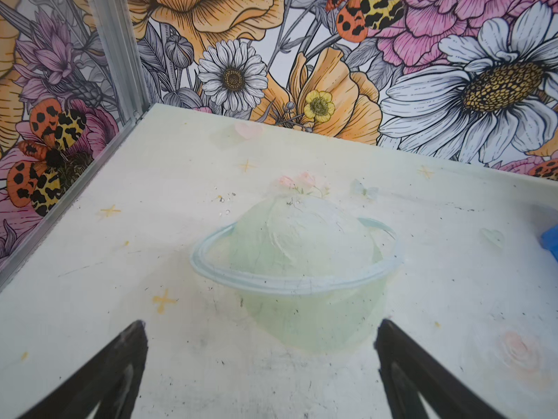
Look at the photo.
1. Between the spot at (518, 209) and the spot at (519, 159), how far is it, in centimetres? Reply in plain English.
The distance of the spot at (519, 159) from the spot at (518, 209) is about 14.1 cm.
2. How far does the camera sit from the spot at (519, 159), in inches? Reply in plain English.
From the viewpoint of this photo, the spot at (519, 159) is 19.8 in away.
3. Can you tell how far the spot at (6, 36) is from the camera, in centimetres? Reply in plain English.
The distance from the camera to the spot at (6, 36) is 22.9 cm.
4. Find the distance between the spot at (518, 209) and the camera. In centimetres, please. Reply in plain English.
Along the camera's viewing axis, the spot at (518, 209) is 42.9 cm out.
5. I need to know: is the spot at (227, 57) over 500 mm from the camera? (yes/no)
no
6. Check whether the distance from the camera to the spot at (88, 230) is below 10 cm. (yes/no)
no
